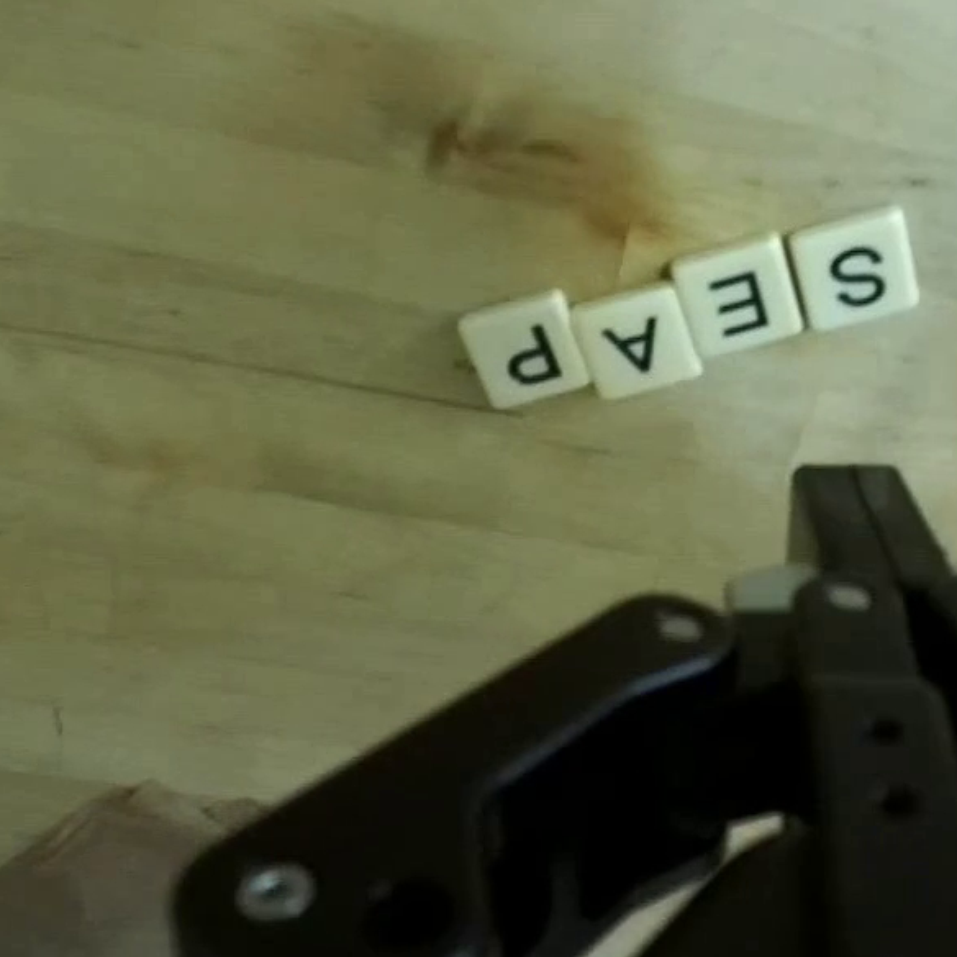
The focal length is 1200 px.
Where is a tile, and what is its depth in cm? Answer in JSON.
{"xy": [636, 341], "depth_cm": 20.5}
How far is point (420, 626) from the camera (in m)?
0.25
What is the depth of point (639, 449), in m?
0.22
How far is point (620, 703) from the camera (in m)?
0.11
